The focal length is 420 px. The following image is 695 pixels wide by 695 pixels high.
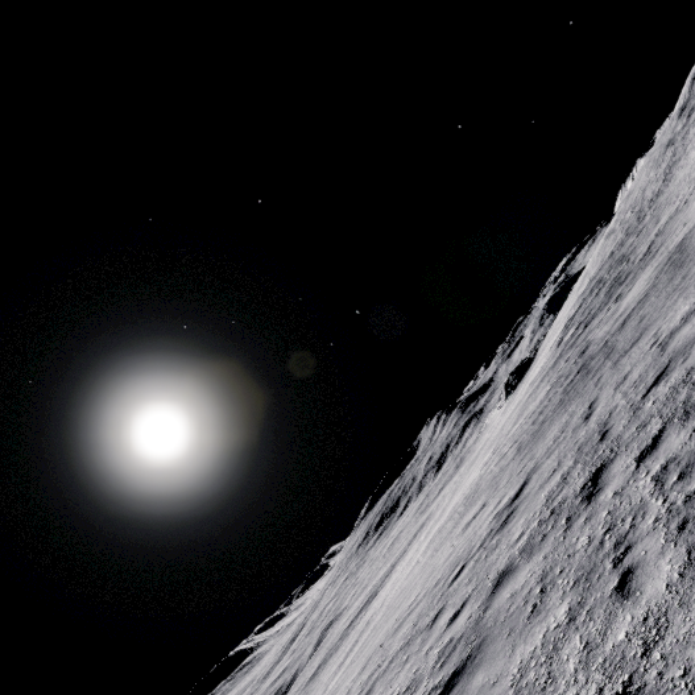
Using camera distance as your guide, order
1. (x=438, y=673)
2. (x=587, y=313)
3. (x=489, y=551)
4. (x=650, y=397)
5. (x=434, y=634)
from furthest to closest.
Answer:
(x=587, y=313) → (x=489, y=551) → (x=434, y=634) → (x=650, y=397) → (x=438, y=673)

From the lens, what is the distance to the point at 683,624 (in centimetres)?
295

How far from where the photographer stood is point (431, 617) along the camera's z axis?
27.0 ft

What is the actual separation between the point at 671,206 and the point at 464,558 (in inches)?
1172

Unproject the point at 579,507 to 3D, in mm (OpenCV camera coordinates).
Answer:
(3291, 2259, 6047)

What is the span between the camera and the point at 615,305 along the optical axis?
63.8ft

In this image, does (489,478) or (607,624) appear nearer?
(607,624)

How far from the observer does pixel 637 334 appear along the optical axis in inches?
442

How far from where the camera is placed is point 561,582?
4.88 metres

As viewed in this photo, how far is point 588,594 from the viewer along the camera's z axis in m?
4.22

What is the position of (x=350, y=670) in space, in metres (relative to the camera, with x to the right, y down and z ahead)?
(0.09, 9.64, 12.64)

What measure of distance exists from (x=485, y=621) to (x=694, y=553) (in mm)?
3347

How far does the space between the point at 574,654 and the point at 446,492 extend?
195 ft

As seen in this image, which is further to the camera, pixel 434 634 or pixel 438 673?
pixel 434 634

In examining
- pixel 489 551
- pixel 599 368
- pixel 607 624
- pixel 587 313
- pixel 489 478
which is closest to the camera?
pixel 607 624

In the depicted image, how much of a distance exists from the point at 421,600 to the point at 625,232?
151ft

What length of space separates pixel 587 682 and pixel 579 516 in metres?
2.82

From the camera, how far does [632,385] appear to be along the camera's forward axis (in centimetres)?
822

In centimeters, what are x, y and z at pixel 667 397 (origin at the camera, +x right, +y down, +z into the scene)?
(468, 73, 625)

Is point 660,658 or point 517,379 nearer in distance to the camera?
point 660,658

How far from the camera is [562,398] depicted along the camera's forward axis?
1389 centimetres

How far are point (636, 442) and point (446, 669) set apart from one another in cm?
408
